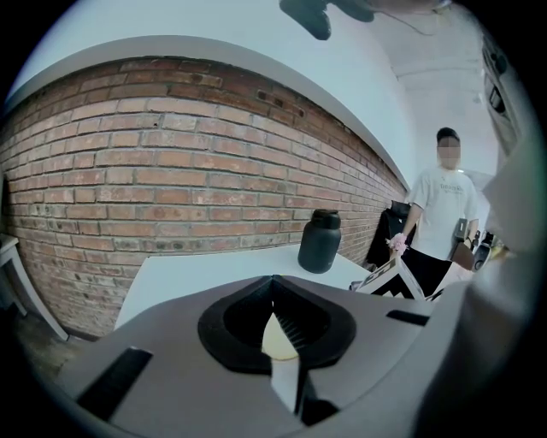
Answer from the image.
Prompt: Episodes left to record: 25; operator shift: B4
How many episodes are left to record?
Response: 25 episodes

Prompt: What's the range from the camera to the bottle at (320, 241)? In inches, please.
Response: about 15.8 inches

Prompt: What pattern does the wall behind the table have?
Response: Rows of reddish-brown bricks

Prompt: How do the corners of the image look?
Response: Dark, with a rounded fisheye edge

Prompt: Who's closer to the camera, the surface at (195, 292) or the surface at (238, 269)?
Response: the surface at (195, 292)

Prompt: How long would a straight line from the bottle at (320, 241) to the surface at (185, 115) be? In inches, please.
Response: about 23.3 inches

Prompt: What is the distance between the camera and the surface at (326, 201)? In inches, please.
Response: about 26.7 inches

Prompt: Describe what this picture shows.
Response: A wide-angle view from a gripper shows a dark jar-like container on a white table by a brick wall, with a person in a white T-shirt standing to the right.

